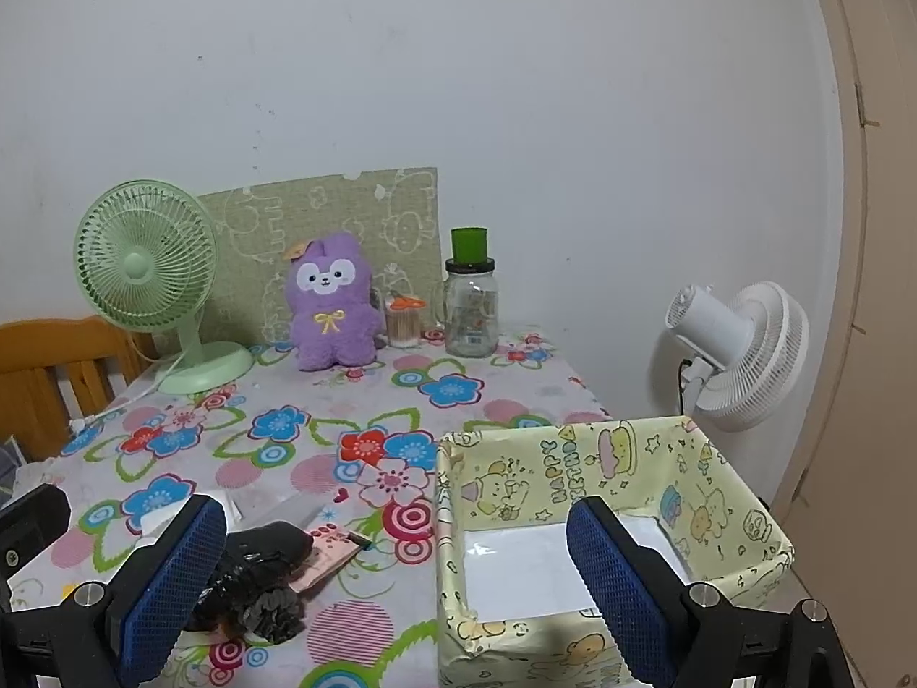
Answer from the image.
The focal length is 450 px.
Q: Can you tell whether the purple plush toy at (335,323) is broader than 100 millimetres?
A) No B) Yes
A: B
